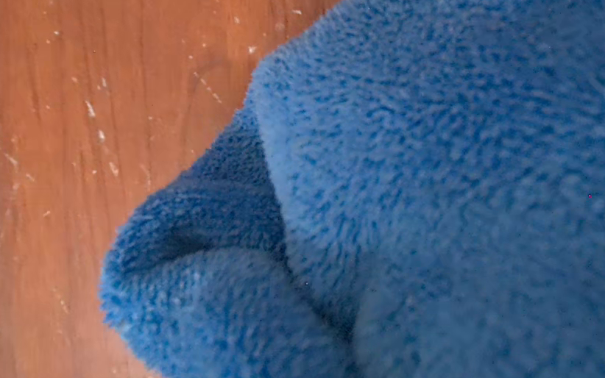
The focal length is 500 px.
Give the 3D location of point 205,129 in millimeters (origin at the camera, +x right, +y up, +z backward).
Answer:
(-27, 18, -160)

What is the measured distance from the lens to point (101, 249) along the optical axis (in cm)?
17.9

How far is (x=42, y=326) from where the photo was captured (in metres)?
0.193

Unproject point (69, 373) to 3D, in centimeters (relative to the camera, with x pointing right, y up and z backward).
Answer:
(-7.4, -5.6, -19.4)

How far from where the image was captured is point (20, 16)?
0.170 meters

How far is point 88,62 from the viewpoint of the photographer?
6.56 inches

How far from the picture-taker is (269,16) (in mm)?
147

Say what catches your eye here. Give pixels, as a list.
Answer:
- blue cloth (599, 186)

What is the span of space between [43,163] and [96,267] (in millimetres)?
35

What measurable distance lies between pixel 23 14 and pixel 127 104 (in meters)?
0.041

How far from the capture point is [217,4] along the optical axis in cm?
15.0

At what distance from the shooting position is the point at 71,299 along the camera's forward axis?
18.7 cm

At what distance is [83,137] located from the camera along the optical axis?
6.80 inches
